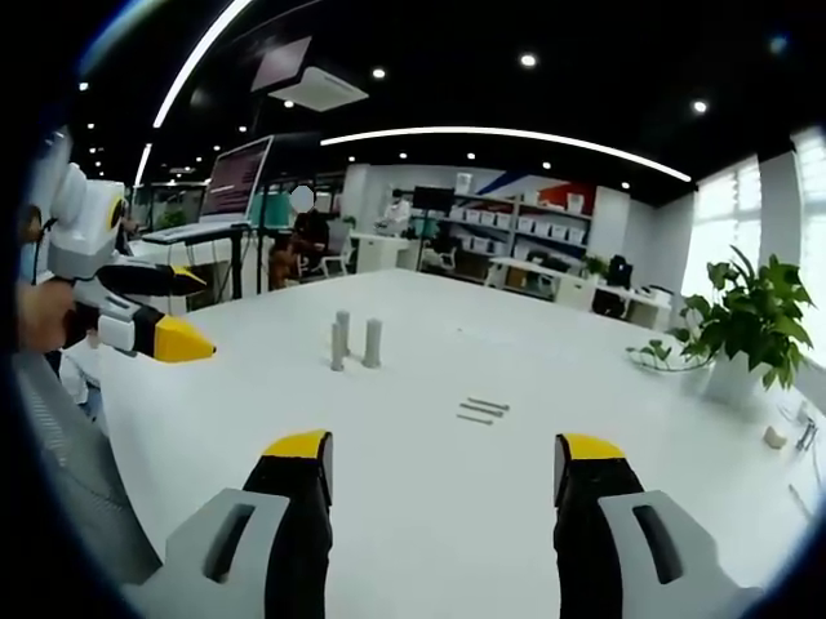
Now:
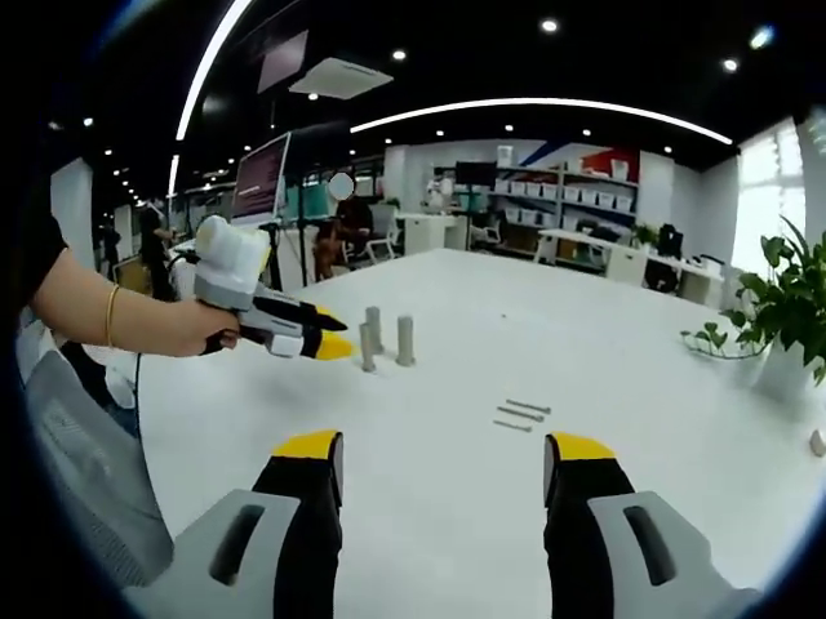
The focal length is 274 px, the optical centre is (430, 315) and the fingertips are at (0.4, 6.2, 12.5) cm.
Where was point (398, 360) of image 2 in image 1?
[364, 362]
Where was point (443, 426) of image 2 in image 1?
[412, 419]
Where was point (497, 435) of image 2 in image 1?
[462, 429]
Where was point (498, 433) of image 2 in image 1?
[463, 428]
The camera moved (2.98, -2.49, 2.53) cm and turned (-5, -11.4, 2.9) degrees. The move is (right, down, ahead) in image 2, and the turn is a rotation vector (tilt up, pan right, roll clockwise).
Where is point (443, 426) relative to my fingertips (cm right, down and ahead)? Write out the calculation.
Match in image 1: (412, 419)
Lens distortion: small
With the camera's turn undone = (412, 419) rotated by (5, 11.4, -2.9) degrees = (471, 393)
Disparity in y = 393 − 426 = -33 px
Pixels from centre = 393 − 315 = 78 px
Depth = (focal length × move down − pixels from centre × move ahead) / disparity = (274 × (-2.49) − 78 × 2.53) / (-33) = (-682.26 − 197.34) / (-33) = -879.6 / (-33) = 26.7 cm
Right of the camera ≈ 1.3 cm
Down from the camera ≈ 11.5 cm
From the fingertips = (right, down, depth) − fingertips = (1.3, 11.5, 26.7) − (0.4, 6.2, 12.5) = (0.9, 5.3, 14.2) cm
If I closed now, would that point be between the fingertips? no
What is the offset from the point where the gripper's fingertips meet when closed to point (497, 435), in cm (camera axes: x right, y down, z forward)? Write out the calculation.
Match in image 1: (462, 429)
Lens distortion: too large to triangulate
Estimated depth ≈ 24.4 cm
Right of the camera ≈ 6.6 cm
Down from the camera ≈ 11.8 cm
From the fingertips = (right, down, depth) − fingertips = (6.6, 11.8, 24.4) − (0.4, 6.2, 12.5) = (6.2, 5.6, 11.9) cm
If I closed now, would that point be between the fingertips? no
